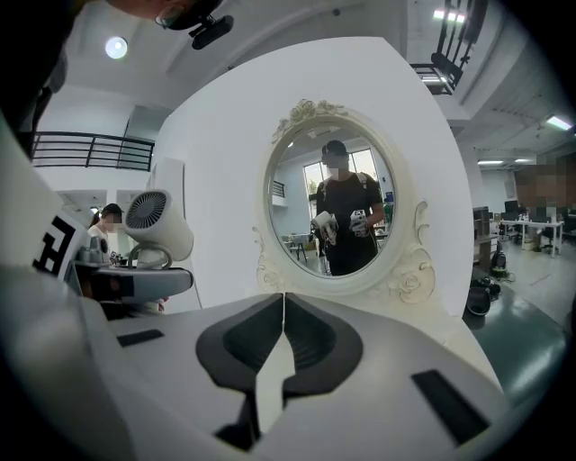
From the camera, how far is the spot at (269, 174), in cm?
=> 53.0
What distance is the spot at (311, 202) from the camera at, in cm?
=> 47.3
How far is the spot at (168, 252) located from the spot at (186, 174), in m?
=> 1.262
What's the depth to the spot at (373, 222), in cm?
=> 37.3
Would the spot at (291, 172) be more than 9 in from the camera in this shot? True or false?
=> True
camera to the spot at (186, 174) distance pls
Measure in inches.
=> 39.5
